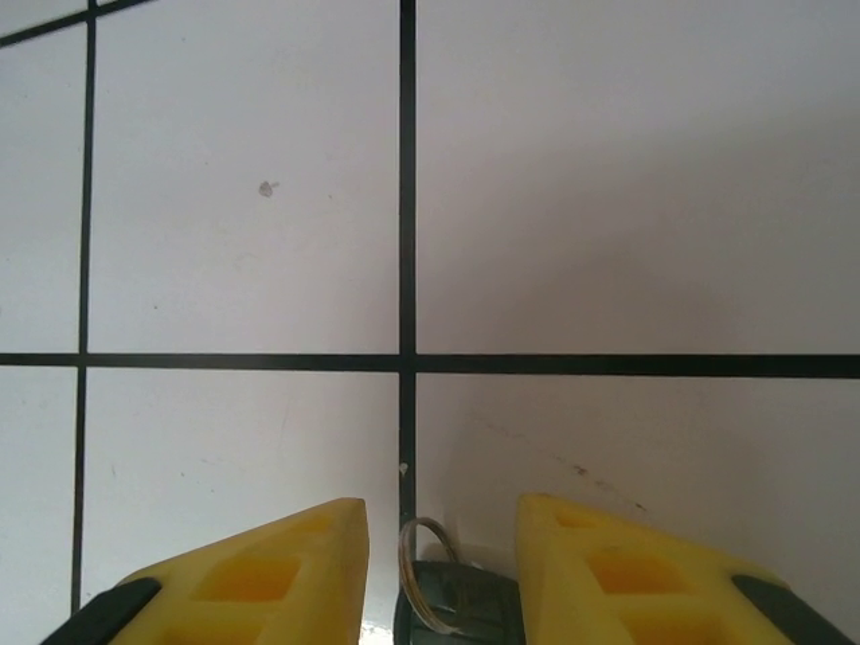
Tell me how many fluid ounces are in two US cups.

Two US cups hold 16 US fluid ounces.

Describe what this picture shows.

Two yellow gripper fingers with dark parts reach over a white tiled surface with black grout lines, and a black object with a thin metal ring sits between them.

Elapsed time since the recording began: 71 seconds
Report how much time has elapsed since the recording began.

71 seconds have elapsed since the recording began.

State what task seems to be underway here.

The gripper seems to be lining up to pick up or handle a small item between its fingers.

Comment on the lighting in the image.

The lighting is soft and rather dim, with a faint shadow over the right side of the tiles.

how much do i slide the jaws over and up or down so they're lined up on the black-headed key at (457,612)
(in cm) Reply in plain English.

Jog 0.3 cm right and 2.5 cm down.

